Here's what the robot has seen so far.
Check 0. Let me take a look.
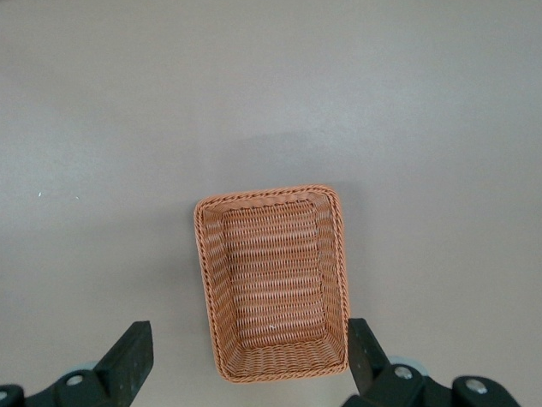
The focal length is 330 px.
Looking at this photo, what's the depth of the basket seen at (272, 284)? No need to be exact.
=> About 619 millimetres from the camera.
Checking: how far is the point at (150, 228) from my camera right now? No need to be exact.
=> About 616 millimetres.
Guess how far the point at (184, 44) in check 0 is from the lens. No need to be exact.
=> It's 568 millimetres away.
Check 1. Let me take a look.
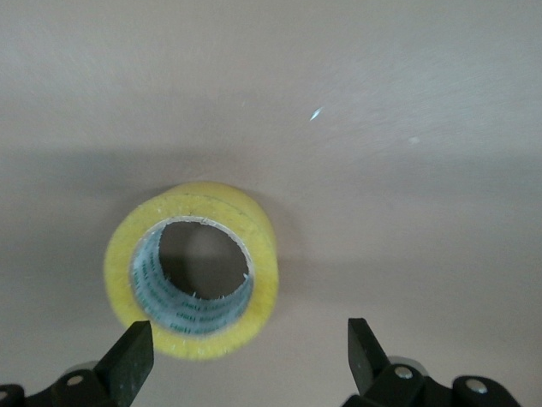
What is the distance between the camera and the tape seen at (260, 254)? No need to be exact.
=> Looks like 182 millimetres.
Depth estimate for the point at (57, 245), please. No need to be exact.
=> 229 millimetres or so.
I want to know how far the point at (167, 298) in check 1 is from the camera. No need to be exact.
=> Maybe 215 millimetres.
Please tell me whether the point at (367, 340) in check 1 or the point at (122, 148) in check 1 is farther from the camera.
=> The point at (122, 148) in check 1 is further.
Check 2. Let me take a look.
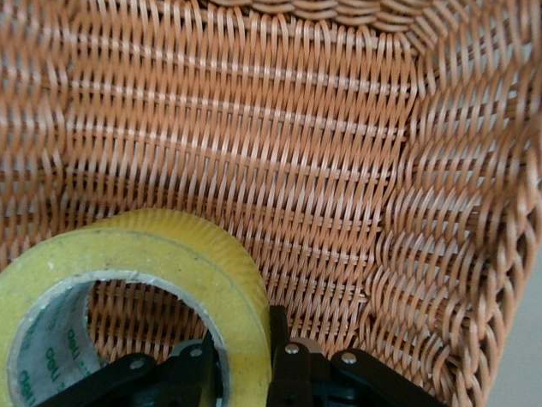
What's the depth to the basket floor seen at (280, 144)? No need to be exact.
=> Somewhere near 174 millimetres.
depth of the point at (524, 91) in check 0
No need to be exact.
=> Roughly 558 millimetres from the viewpoint.
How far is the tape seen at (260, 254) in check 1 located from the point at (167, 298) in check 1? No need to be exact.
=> That's roughly 78 millimetres.
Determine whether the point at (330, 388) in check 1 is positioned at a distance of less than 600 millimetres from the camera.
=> yep
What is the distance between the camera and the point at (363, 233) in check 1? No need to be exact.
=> The camera is 226 millimetres from the point at (363, 233) in check 1.
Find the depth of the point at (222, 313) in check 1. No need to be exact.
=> I'd say 213 millimetres.
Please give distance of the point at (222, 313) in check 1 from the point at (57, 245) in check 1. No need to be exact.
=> About 125 millimetres apart.
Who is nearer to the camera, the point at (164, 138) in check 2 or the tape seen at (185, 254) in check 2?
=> The closer one is the tape seen at (185, 254) in check 2.
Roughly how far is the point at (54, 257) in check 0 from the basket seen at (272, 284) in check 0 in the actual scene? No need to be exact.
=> Around 420 millimetres, point to point.
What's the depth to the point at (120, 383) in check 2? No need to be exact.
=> The camera is 100 millimetres from the point at (120, 383) in check 2.
